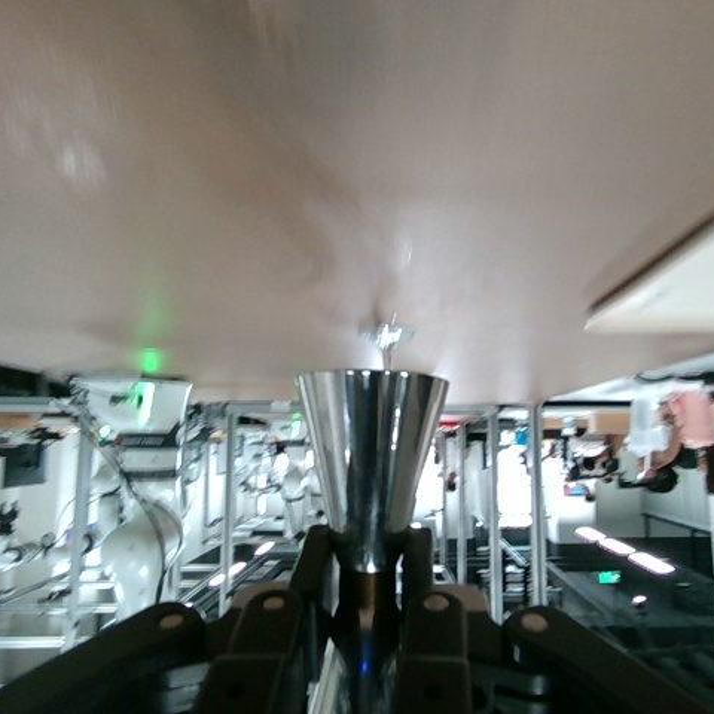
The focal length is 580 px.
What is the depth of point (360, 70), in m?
0.206
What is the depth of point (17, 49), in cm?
19.6
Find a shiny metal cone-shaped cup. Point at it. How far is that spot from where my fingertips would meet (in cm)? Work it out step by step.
Where the fingertips would meet: at (368, 581), depth: about 16.4 cm
Shiny metal cone-shaped cup: at (372, 420), depth: about 13.8 cm
Forward = object depth - fingertip depth = 13.8 - 16.4 = -2.6 cm
Right of the fingertips: about 0.3 cm
Down from the fingertips: about -4.9 cm
Straight-line distance = sqrt(forward^2 + right^2 + down^2) = sqrt((-2.6)^2 + 0.3^2 + (-4.9)^2) = 5.6 cm
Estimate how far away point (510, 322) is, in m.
0.644
